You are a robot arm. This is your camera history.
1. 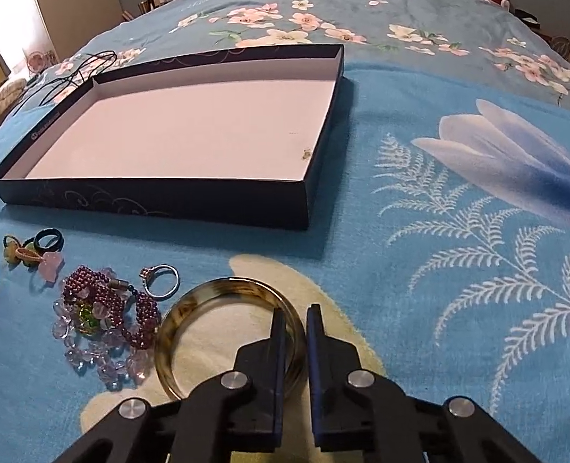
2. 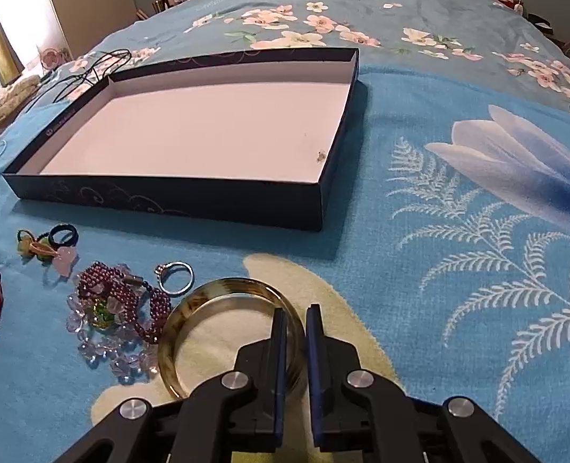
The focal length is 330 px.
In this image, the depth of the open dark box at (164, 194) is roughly 6.7 inches.
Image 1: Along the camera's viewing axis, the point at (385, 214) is 6.3 inches out.
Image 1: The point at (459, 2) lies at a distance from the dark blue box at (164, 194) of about 50.2 inches.
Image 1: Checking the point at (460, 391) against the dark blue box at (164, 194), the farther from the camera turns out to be the dark blue box at (164, 194).
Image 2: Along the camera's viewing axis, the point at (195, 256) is 6.4 inches out.
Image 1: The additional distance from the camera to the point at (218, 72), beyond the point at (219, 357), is 6.4 inches.
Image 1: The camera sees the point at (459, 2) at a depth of 33.4 inches.
